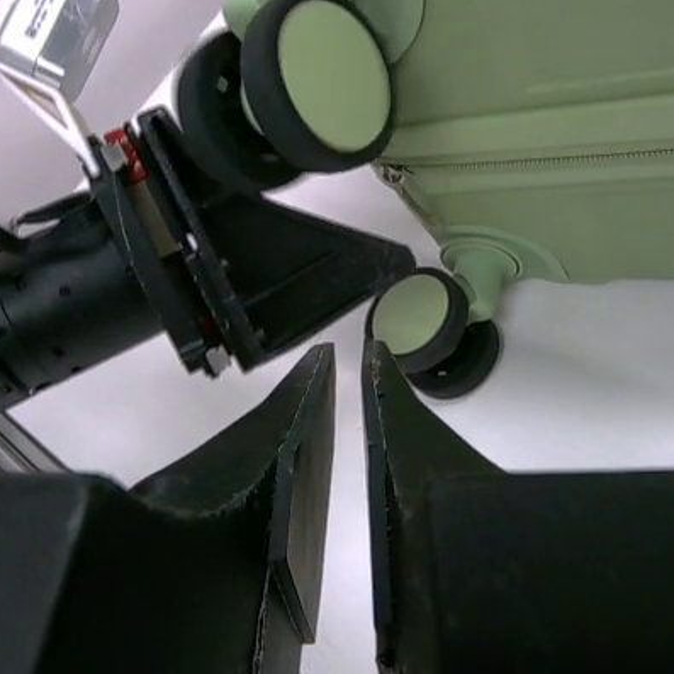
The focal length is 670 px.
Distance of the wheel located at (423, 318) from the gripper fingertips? 20.4 centimeters.
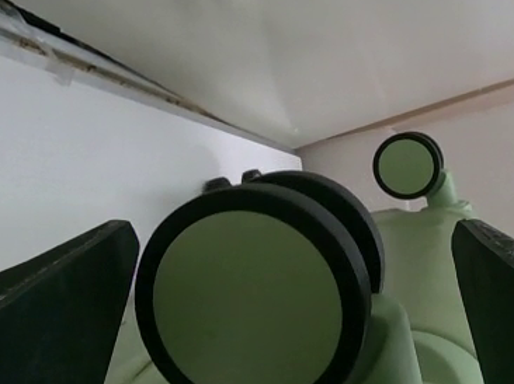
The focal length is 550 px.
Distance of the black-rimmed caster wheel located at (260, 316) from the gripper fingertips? 3.8 centimeters.
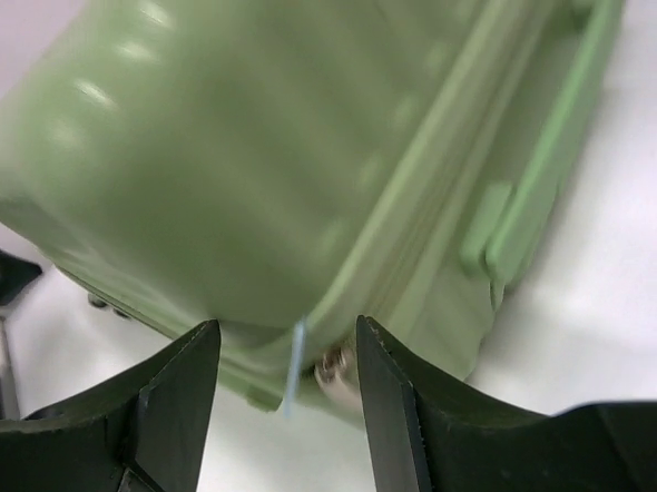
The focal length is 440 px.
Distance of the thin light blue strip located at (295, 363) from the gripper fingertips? 2.3 centimeters.
